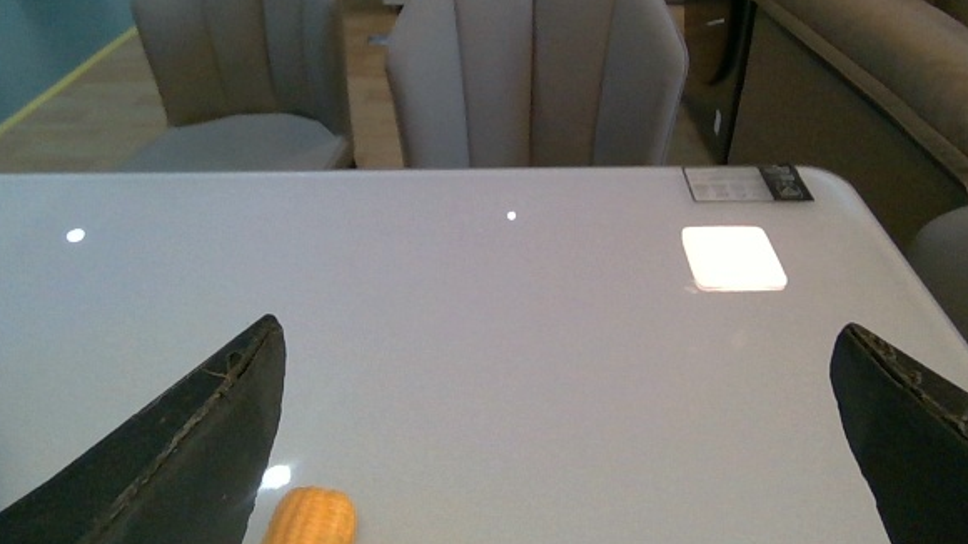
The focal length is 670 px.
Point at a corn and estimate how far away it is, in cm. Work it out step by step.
Pixel: (304, 538)
Edges: (264, 537), (356, 537)
Size in the image = 356 - 264 = 92 px
Actual size ≈ 5.3 cm
Depth = focal length * actual size / size in the image = 670 * 5.3 / 92 = 38.6 cm
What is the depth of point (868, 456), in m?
0.09
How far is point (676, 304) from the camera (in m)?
0.64
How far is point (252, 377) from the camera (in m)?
0.09
